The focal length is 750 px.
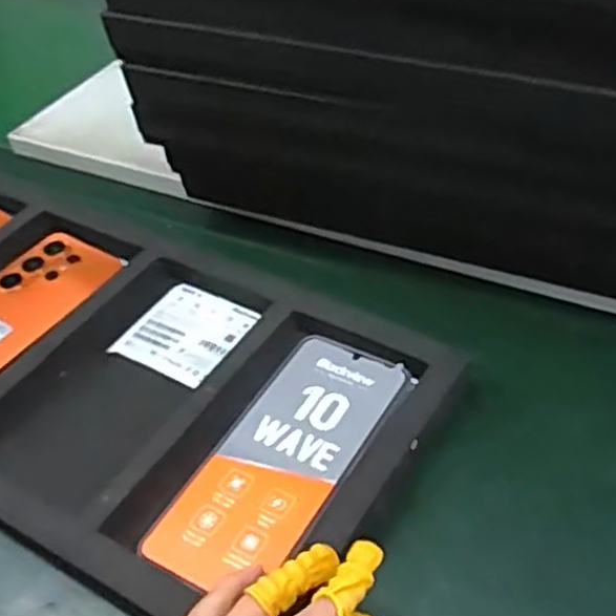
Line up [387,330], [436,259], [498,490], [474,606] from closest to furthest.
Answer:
[474,606], [498,490], [387,330], [436,259]

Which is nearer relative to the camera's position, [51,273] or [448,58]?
[448,58]

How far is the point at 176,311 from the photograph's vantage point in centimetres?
54.0

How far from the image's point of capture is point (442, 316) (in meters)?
0.507

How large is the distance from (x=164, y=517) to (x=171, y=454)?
3.7cm

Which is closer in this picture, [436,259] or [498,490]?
[498,490]

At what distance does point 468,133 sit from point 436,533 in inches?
8.94

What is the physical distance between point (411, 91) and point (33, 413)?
300mm

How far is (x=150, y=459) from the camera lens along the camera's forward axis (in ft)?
1.409

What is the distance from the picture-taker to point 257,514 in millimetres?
400

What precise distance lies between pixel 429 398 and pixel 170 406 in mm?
157

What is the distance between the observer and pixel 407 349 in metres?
0.457

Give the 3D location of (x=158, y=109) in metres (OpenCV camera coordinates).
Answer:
(-0.097, -0.131, 0.530)

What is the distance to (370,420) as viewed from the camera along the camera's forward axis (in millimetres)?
429

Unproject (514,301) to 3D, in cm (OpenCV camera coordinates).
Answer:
(14.4, -0.4, 50.8)

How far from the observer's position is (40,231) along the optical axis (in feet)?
1.976

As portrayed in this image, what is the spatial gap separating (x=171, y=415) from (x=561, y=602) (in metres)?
0.245

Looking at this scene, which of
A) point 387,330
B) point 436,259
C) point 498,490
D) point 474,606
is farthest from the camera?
point 436,259

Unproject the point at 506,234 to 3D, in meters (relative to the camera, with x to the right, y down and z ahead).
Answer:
(0.129, -0.047, 0.478)

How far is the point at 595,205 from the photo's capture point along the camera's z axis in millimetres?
428

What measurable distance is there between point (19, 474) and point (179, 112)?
254 millimetres

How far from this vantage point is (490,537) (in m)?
0.399
